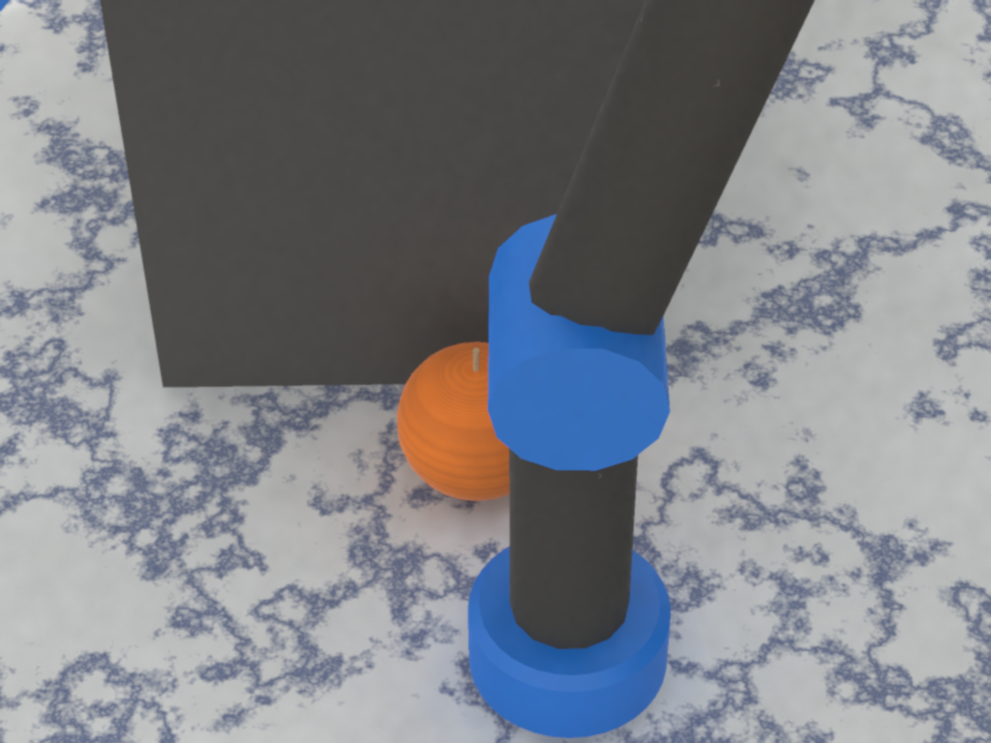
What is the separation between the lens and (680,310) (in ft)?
3.048

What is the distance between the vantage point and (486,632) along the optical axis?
769 mm

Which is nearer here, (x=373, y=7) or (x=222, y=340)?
(x=373, y=7)

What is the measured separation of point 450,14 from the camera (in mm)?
769

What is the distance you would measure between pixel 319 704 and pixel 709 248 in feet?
0.929

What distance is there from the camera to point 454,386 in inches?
32.40

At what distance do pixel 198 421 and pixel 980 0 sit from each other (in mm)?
447

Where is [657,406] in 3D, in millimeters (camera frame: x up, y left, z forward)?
(-11, -48, 664)

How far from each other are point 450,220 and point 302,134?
67 mm

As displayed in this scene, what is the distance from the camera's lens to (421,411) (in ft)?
2.708

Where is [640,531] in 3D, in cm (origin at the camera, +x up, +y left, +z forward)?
(-6.1, -5.5, 84.5)

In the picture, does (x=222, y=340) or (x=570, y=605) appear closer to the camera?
(x=570, y=605)

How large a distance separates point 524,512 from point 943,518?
20.4 centimetres

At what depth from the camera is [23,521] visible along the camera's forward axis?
0.850 metres

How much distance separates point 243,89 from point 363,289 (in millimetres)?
106

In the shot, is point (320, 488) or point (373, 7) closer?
point (373, 7)

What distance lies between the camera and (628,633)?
768 millimetres

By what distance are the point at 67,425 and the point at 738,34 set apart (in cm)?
40.2

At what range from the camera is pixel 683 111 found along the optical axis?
59.5cm

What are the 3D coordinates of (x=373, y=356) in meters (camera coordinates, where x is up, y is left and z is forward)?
(0.006, 0.049, 0.888)

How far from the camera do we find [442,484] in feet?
2.732
